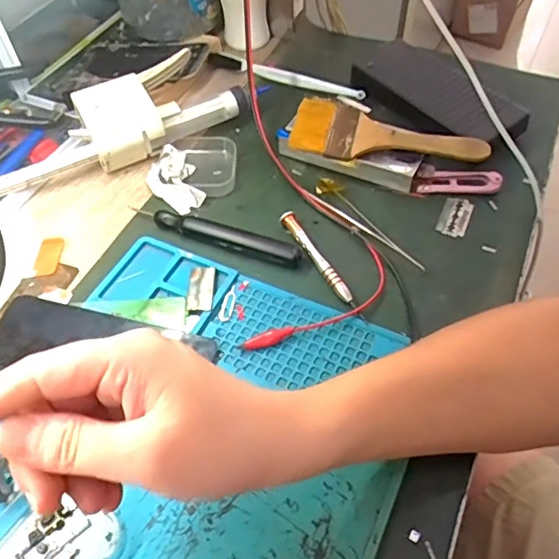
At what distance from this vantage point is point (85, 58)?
1.936 feet

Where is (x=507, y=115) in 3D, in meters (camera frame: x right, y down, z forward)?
(0.216, -0.155, 0.511)

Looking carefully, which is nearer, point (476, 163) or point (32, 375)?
point (32, 375)

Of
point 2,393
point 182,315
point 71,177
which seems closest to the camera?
point 2,393

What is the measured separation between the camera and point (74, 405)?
23.6 cm

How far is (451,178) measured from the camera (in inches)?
18.29

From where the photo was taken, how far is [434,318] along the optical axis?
384 mm

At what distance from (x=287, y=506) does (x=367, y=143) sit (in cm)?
29.0

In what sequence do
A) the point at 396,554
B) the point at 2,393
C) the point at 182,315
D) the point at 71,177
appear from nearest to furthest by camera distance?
the point at 2,393 < the point at 396,554 < the point at 182,315 < the point at 71,177

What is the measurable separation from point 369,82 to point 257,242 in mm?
227

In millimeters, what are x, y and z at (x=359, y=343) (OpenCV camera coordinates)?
(55, 44, 375)

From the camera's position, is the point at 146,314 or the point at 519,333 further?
the point at 146,314

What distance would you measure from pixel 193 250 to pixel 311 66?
0.952 ft

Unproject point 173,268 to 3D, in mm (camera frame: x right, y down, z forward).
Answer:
(-81, -8, 416)

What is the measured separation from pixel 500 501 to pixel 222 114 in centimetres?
46.5

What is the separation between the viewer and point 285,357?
14.60 inches

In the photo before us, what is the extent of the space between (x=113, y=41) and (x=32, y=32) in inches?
3.88

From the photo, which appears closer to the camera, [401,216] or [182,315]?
[182,315]

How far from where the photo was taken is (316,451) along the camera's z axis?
23.7cm

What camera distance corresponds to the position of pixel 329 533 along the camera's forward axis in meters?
0.302

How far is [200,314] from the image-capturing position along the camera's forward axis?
1.280ft

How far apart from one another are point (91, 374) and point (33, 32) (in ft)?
1.812

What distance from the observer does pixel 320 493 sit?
12.40 inches
